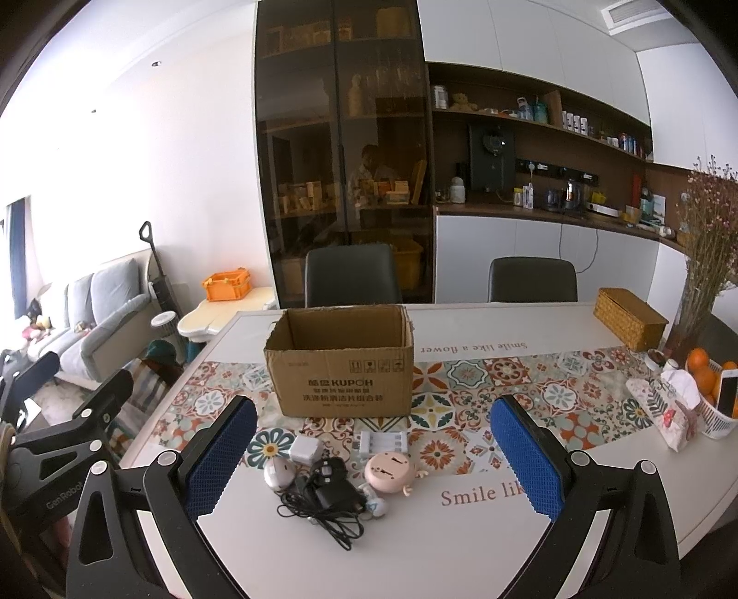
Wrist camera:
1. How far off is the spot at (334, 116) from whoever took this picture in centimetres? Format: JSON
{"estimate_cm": 107.7}
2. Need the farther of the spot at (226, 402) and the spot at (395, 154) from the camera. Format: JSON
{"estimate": "spot at (395, 154)"}
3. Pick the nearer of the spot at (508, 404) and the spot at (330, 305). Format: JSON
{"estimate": "spot at (508, 404)"}
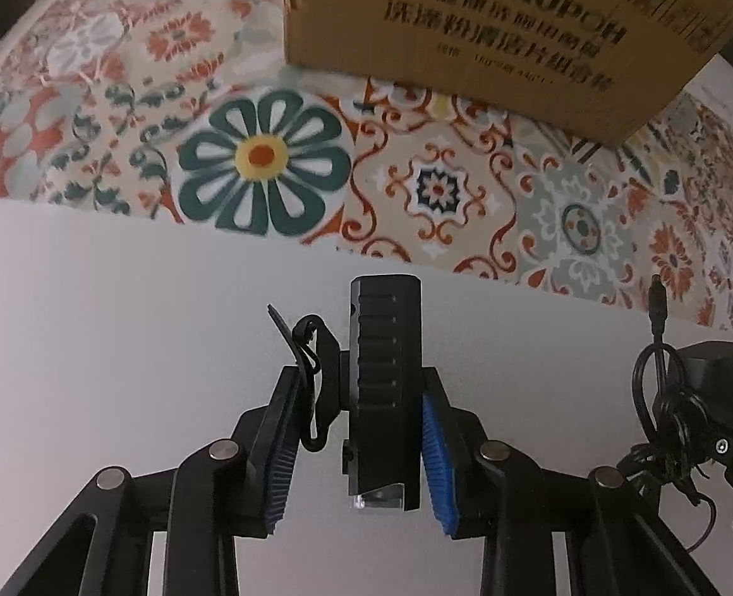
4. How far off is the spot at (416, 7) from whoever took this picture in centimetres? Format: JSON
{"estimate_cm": 14.8}
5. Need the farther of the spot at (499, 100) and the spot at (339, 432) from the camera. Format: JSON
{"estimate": "spot at (499, 100)"}
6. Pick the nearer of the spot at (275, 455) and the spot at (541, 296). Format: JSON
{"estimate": "spot at (275, 455)"}
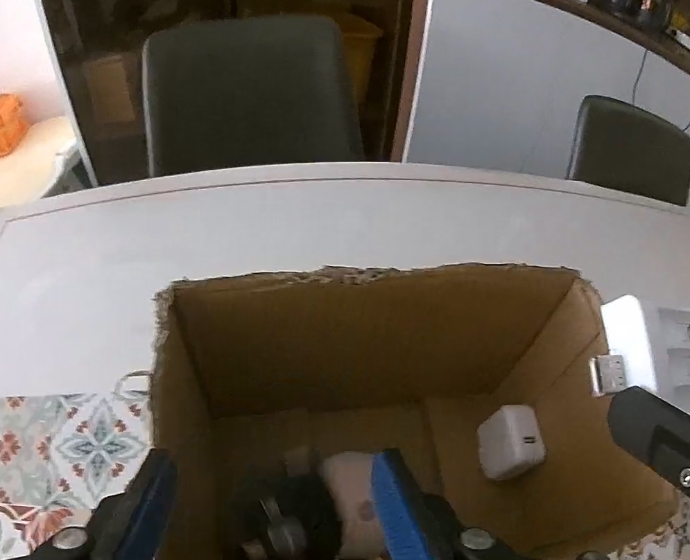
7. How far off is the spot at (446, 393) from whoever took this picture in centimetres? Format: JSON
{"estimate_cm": 30.2}
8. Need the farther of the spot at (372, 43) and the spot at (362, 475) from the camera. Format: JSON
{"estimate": "spot at (372, 43)"}
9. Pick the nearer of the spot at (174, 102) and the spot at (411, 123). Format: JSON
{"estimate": "spot at (174, 102)"}
